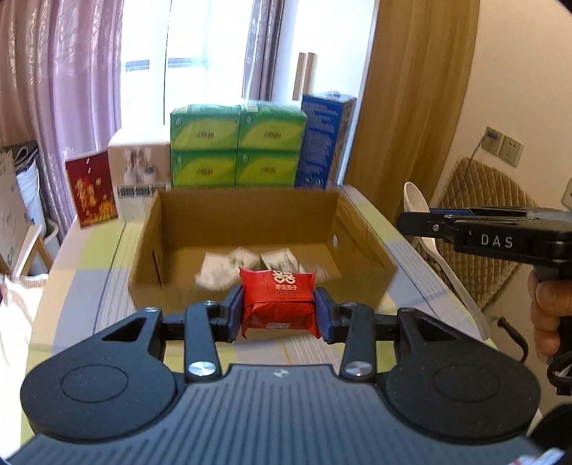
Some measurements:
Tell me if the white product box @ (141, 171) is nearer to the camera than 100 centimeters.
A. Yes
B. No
A. Yes
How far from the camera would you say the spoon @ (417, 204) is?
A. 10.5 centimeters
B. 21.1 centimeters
B. 21.1 centimeters
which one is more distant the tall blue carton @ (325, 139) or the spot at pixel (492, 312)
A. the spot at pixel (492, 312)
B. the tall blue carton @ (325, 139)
A. the spot at pixel (492, 312)
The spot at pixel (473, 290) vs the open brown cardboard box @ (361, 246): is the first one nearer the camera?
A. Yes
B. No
B. No
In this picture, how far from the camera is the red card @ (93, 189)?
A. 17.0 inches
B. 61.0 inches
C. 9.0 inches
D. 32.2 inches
A. 17.0 inches
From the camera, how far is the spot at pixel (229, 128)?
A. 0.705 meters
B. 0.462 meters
B. 0.462 meters
